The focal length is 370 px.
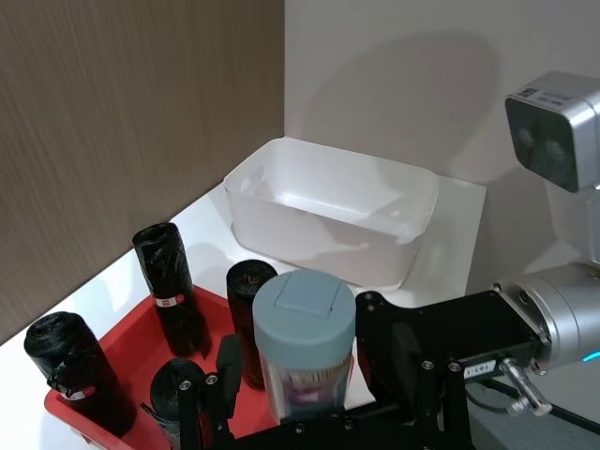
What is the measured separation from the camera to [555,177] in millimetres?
171

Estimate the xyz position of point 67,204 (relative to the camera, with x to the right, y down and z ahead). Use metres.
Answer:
(-0.305, -0.019, 0.476)

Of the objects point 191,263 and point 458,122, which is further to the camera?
point 458,122

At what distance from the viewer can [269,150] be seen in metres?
0.659

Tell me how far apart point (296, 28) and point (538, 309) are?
2.500 ft

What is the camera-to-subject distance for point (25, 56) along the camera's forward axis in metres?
0.384

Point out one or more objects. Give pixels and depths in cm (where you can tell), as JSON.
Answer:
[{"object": "white box", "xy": [328, 216]}, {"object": "black bottles", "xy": [170, 282], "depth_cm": 37.9}]

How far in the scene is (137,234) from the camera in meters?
0.373

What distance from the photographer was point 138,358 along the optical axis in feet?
1.382

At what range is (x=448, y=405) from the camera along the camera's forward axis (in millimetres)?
144

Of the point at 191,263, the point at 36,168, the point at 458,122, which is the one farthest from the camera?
the point at 458,122

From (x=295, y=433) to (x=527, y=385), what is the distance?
13.7cm

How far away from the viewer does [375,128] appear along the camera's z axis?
32.99 inches

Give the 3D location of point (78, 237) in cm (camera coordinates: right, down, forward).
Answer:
(-30.8, 2.5, 50.5)

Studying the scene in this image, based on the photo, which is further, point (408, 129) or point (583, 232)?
point (408, 129)

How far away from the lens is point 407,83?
75.4 centimetres

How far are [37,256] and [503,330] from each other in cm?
51.4

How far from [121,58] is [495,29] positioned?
610 millimetres
